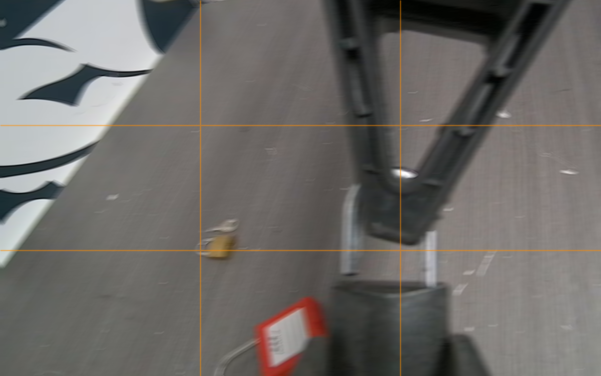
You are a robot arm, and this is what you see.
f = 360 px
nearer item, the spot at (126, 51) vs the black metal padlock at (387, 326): the black metal padlock at (387, 326)
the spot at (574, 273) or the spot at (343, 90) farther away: the spot at (574, 273)
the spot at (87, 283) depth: 0.442 m
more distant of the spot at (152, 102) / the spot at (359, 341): the spot at (152, 102)
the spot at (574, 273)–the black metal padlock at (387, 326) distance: 0.206 m
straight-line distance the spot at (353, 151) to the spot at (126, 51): 0.693 m
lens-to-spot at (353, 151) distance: 0.092 m
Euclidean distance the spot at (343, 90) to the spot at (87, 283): 0.431 m
